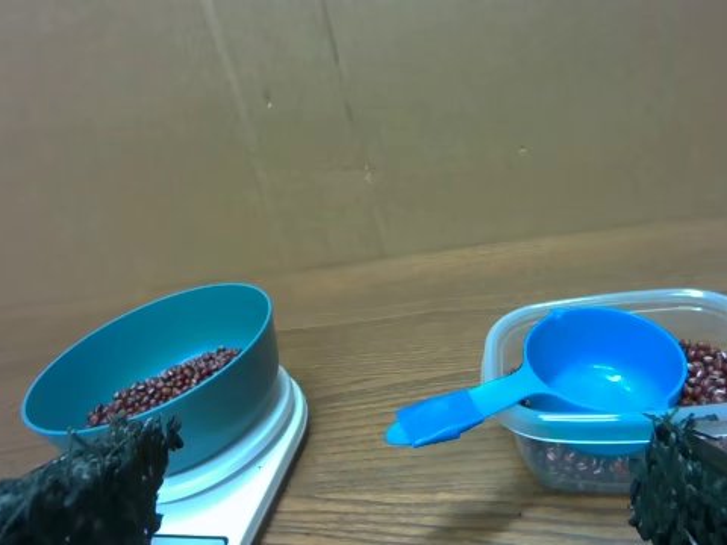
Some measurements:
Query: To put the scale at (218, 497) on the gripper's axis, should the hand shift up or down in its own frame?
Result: down
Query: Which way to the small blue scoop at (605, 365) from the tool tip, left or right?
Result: right
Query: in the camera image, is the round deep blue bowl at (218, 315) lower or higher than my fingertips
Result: higher
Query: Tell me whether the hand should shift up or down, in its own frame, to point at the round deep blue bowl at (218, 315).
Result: down
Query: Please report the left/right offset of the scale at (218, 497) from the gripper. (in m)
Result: 0.122 m left
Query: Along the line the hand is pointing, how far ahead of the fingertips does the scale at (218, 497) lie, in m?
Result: 0.151 m
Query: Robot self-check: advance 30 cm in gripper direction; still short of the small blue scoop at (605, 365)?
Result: no
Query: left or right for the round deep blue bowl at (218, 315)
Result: left
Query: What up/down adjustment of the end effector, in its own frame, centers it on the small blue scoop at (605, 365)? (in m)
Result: 0.116 m down
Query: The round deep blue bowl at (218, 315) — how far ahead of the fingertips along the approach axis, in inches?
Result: 11.5 in
